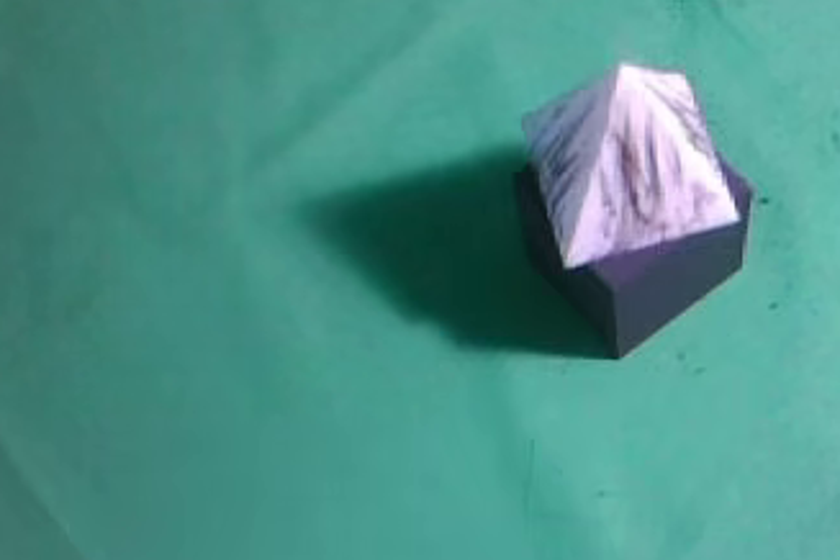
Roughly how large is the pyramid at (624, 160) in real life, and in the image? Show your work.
Physical span ≈ 5.9 cm
Edge pixels: (541, 188), (707, 133)
Span in pixels = √((707 - 541)² + (188 - 133)²) = 175 px
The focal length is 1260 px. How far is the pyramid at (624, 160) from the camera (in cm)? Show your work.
Distance from the camera = focal length · physical span / span in pixels = 1260 · 5.9 / 175 = 42.5 cm
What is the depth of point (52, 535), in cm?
46.1
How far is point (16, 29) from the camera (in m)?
0.56
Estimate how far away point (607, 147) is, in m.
0.41
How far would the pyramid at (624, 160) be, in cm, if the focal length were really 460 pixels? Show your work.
Distance from the camera = focal length · physical span / span in pixels = 460 · 5.9 / 175 = 15.5 cm
